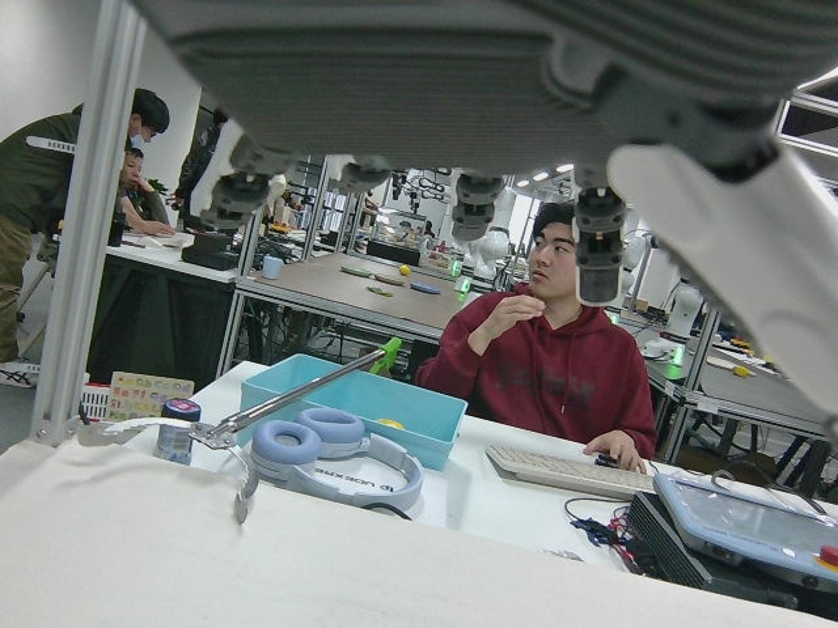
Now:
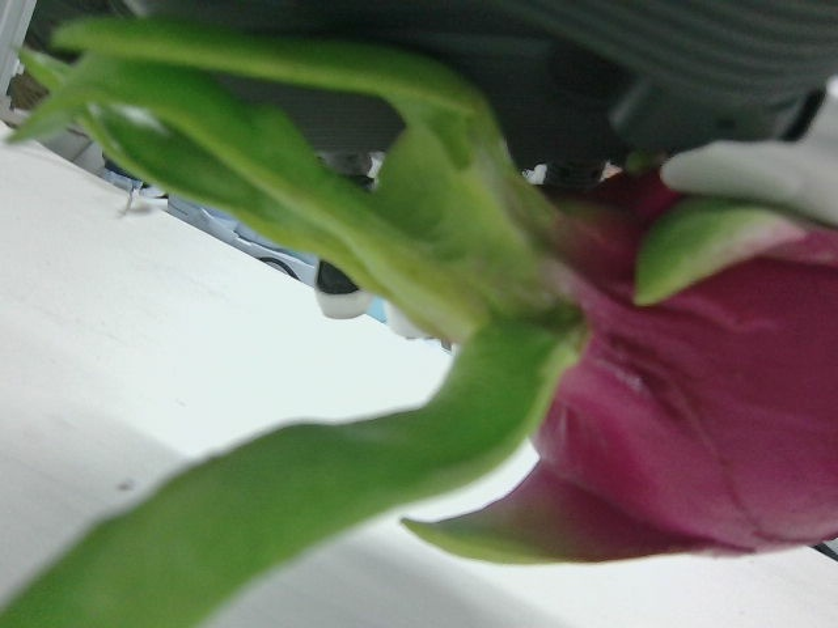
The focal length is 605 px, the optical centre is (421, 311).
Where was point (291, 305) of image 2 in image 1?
[437, 579]
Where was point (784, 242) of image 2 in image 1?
out of view
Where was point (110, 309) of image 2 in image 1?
out of view
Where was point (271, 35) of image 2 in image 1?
out of view
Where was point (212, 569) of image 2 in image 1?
out of view
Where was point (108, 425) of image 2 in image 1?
out of view
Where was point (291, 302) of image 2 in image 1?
[434, 573]
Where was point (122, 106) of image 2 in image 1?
out of view
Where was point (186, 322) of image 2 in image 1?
out of view
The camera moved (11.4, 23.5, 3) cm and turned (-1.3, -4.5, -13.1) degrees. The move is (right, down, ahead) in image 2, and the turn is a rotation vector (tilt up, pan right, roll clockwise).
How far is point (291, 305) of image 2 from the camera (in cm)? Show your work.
Match in image 1: (437, 579)
Lens distortion: small
Corrected for the turn = (437, 579) rotated by (1.3, 4.5, 13.1) degrees = (425, 565)
Disparity in y = 565 - 305 = 260 px
Pixels from centre = 565 - 311 = 254 px
Depth = (focal length * move down - pixels from centre * move ahead) / disparity = (605 * 23.5 - 254 * 3) / 260 = (14217.5 - 762) / 260 = 13455.5 / 260 = 51.8 cm
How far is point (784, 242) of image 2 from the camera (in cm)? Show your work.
Match in image 1: out of view, so can't triangulate
Depth: about 8.5 cm
